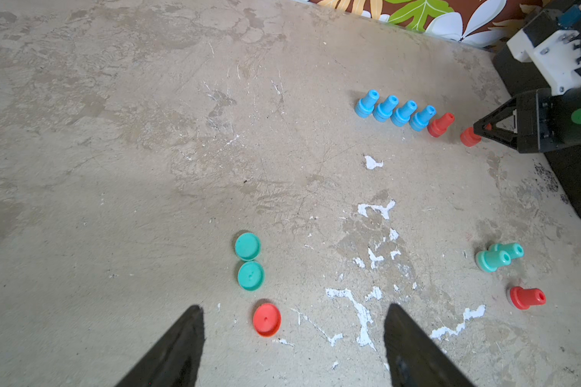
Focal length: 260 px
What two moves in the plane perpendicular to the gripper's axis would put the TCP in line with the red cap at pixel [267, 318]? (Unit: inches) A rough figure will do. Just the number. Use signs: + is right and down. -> (-1, 5)
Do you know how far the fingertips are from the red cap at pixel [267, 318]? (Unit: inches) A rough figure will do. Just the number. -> 7
